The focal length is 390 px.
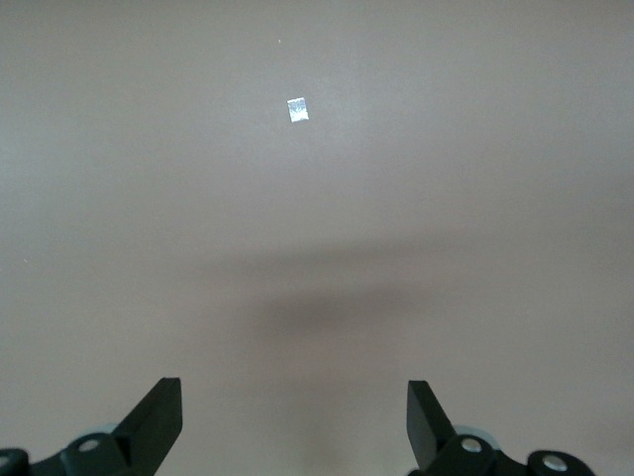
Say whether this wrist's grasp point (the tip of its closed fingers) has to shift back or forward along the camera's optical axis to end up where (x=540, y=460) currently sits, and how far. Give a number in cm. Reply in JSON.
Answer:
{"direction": "back", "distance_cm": 6.7}

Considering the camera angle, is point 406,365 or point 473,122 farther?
point 406,365

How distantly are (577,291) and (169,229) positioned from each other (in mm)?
608

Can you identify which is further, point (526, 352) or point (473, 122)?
point (526, 352)

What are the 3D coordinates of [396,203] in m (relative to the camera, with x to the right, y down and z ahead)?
(0.109, -0.055, 0.545)

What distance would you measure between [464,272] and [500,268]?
0.175ft

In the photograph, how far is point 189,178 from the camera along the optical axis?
1.791 feet

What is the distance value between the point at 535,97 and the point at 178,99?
0.48 m

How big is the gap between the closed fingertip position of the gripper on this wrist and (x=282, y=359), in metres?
0.46

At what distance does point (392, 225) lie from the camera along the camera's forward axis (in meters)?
0.55

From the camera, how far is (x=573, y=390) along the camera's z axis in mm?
596

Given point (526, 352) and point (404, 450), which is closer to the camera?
point (526, 352)

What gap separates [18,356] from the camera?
61.0 centimetres

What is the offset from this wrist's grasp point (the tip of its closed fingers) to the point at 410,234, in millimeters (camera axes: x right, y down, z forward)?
(141, -73, 389)

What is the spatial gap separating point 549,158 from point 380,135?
0.23 metres

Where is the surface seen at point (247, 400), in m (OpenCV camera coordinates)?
(-0.118, 0.254, 0.617)

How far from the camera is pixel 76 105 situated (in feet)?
1.73

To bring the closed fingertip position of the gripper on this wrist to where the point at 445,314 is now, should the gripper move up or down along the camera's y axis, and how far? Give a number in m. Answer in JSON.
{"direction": "down", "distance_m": 0.047}

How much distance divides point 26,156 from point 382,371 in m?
0.61

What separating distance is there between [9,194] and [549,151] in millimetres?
772

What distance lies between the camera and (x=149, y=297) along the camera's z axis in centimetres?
58.5

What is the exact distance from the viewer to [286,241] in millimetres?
561

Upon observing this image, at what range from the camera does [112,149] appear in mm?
539

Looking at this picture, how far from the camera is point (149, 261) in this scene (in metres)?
0.57

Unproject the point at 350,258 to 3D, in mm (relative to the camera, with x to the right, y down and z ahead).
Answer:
(44, 23, 563)
